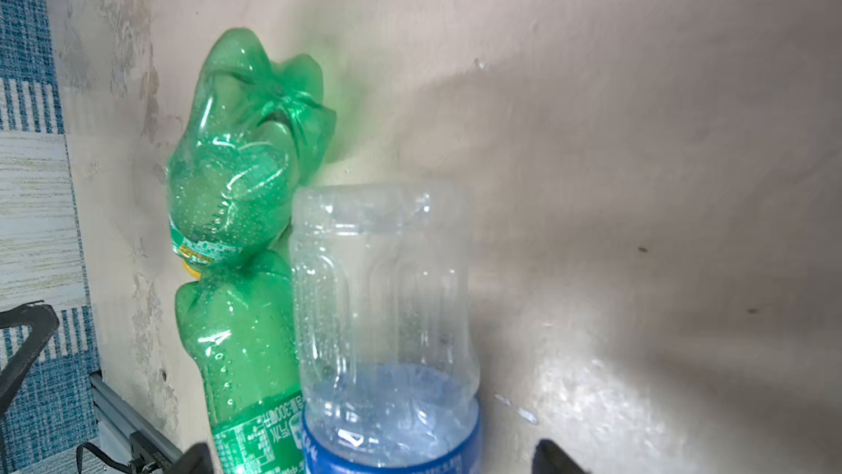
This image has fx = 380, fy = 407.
### If someone named the wrong side of the green bottle at x=252, y=147 for the blue-labelled bottle at x=420, y=429 from the camera's view, which side would the error say: right or left?
[A] right
[B] left
B

### To correct an aim that landed on the blue-labelled bottle at x=420, y=429 when the green bottle at x=252, y=147 was the target, which way in the image should it move, left or right?
[A] right
[B] left
B

